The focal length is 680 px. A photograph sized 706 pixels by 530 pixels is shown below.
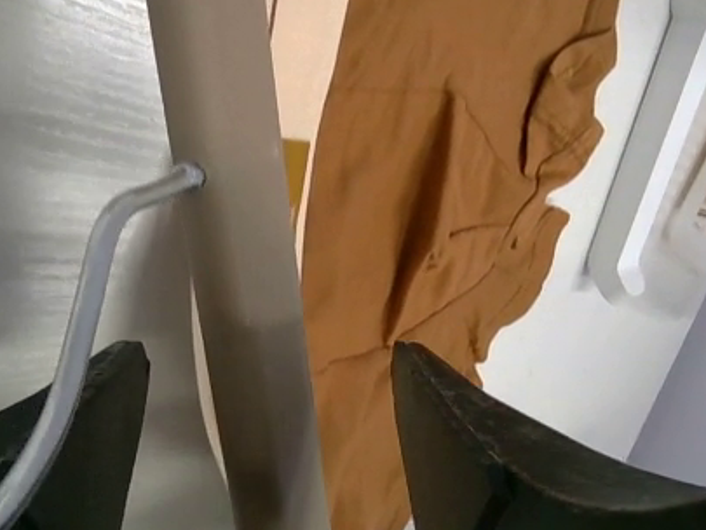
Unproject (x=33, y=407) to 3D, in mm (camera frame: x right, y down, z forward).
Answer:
(-49, 22, 101)

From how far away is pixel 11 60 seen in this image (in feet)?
0.436

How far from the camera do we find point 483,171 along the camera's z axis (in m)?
0.283

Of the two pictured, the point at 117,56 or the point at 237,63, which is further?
the point at 117,56

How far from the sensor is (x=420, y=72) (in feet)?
0.758

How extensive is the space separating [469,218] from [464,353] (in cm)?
8.0

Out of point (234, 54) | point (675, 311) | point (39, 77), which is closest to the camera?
point (234, 54)

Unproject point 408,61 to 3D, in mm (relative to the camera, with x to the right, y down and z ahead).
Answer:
(18, -66, 224)

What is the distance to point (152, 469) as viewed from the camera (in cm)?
20.9

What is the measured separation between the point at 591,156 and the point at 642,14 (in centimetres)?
7.1

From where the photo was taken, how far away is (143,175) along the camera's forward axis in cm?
16.7

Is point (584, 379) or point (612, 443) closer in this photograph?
point (584, 379)

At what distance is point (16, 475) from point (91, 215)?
0.304ft

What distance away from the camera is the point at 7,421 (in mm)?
94

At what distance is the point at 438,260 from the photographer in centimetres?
27.2

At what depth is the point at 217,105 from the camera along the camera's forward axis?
0.110 meters

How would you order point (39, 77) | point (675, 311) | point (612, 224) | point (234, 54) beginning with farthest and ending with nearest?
point (675, 311) → point (612, 224) → point (39, 77) → point (234, 54)

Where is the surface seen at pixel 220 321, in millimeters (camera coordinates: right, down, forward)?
(-23, 10, 117)

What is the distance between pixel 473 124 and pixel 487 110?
0.038ft

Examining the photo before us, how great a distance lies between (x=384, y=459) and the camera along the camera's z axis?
0.313 metres

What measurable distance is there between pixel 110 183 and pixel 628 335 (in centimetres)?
50.6

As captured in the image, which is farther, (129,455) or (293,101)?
(293,101)

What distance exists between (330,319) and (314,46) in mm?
97
